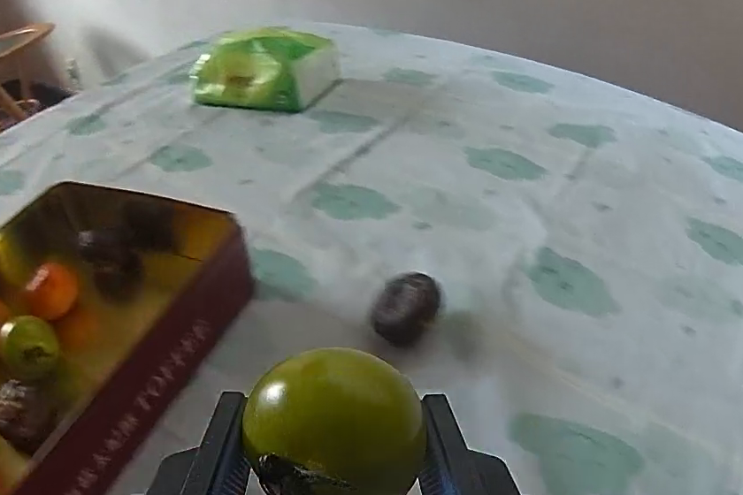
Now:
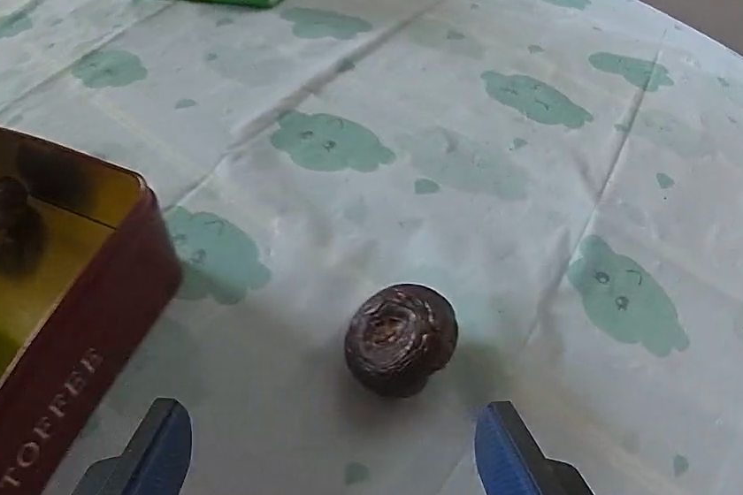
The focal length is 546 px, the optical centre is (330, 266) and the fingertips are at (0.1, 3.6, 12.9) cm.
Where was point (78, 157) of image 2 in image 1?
[179, 207]
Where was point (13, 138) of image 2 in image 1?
[124, 196]
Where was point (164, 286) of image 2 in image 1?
[244, 292]
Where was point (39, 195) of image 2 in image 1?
[137, 243]
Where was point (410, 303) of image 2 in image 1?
[413, 283]
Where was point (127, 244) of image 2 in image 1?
[218, 262]
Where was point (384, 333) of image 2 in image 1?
[396, 301]
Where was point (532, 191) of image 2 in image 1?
[498, 223]
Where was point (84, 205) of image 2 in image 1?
[175, 248]
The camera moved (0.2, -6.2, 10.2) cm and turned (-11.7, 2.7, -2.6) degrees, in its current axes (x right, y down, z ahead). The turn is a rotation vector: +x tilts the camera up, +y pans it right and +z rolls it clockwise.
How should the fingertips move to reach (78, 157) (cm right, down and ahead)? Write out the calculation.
Match in image 1: (179, 207)
Lens distortion: too large to triangulate
Depth: about 20.4 cm
Right of the camera: about -10.4 cm
Down from the camera: about -4.5 cm
Offset = (right, down, depth) - fingertips = (-10.4, -4.5, 20.4) - (0.1, 3.6, 12.9) = (-10.5, -8.1, 7.5) cm
Between the fingers? no
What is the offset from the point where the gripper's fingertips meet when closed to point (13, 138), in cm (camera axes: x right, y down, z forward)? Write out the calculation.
Match in image 1: (124, 196)
Lens distortion: too large to triangulate
Depth: about 21.9 cm
Right of the camera: about -14.8 cm
Down from the camera: about -6.0 cm
Offset = (right, down, depth) - fingertips = (-14.8, -6.0, 21.9) - (0.1, 3.6, 12.9) = (-14.9, -9.6, 9.0) cm
Between the fingers? no
